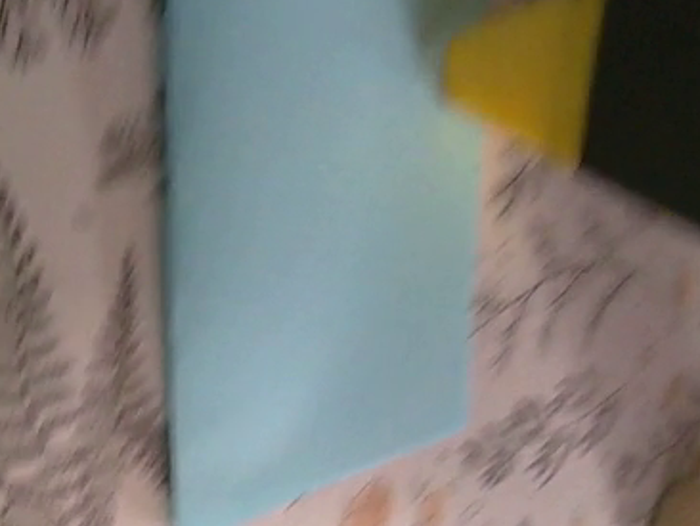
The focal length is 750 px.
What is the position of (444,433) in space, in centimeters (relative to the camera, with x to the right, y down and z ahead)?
(2.6, 4.7, 20.5)

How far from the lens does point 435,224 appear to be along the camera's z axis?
191 millimetres

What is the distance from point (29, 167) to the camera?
0.377 ft

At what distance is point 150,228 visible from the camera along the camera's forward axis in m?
0.131

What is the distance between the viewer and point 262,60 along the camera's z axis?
0.144 meters

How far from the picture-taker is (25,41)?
11.3 centimetres

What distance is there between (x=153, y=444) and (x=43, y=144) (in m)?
0.057

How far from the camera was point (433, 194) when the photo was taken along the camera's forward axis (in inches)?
7.41

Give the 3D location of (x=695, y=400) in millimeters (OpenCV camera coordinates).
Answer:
(162, 65, 352)

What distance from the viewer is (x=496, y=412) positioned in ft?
0.731

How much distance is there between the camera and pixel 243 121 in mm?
142

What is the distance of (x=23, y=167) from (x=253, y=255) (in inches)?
1.89

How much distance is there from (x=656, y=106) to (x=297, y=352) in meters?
0.085

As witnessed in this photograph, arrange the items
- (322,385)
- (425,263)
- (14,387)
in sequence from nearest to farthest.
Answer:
(14,387)
(322,385)
(425,263)

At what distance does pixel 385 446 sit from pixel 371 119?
8.0 centimetres

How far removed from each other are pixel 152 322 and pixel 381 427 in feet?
0.239

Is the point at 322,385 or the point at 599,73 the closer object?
the point at 599,73

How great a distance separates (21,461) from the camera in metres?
0.118

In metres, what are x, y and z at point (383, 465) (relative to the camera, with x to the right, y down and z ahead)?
(0.008, 0.051, 0.187)

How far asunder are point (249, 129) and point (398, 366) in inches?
2.91

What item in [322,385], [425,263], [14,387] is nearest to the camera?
[14,387]

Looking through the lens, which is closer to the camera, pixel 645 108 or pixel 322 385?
pixel 645 108

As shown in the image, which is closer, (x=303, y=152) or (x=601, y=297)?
(x=303, y=152)
